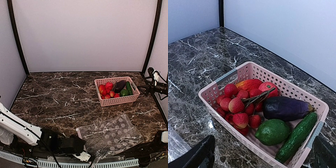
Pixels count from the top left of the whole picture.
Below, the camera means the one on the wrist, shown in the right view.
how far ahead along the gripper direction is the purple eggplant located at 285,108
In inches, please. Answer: Roughly 7.3in.
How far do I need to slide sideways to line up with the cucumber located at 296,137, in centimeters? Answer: Close to 7.7cm to the right.
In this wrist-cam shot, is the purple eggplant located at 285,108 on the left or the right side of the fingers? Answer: Right.
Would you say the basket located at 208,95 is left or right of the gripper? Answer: Confirmed: left.
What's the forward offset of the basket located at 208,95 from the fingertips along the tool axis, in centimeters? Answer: Roughly 21.0cm ahead of the tips.
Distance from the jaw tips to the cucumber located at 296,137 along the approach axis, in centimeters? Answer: 12.4cm.
